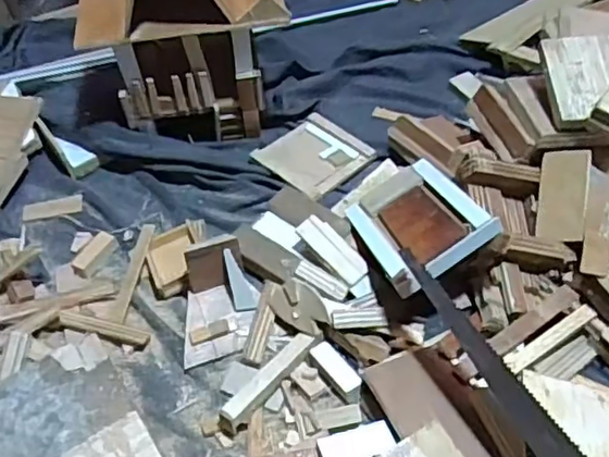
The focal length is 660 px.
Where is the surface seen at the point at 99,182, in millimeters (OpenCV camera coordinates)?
(-248, -56, 796)

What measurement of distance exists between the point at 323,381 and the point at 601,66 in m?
0.410

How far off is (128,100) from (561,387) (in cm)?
53.5

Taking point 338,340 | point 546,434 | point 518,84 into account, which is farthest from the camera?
point 518,84

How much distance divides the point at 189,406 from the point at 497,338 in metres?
0.284

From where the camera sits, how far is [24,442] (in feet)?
1.802

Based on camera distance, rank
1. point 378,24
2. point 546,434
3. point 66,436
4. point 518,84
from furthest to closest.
point 378,24 > point 518,84 > point 66,436 > point 546,434

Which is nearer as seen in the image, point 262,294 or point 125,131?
point 262,294

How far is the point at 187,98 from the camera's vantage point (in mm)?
757

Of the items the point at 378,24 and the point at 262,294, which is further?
the point at 378,24

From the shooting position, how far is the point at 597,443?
492mm

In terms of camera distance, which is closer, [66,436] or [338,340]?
[66,436]

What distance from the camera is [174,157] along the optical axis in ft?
2.493

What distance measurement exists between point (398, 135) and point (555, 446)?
0.380 m

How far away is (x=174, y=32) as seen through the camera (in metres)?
0.699

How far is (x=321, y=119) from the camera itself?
2.691 feet

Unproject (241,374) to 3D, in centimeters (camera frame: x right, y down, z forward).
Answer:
(-5.7, 13.4, 60.5)

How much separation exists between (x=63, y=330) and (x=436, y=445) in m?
0.378

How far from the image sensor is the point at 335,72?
844mm

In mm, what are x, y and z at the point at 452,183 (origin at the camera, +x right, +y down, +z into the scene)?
(146, -44, 649)

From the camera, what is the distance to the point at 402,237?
619mm

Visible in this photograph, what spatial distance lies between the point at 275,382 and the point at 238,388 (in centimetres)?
3.4

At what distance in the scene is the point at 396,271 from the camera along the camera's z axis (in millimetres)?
586
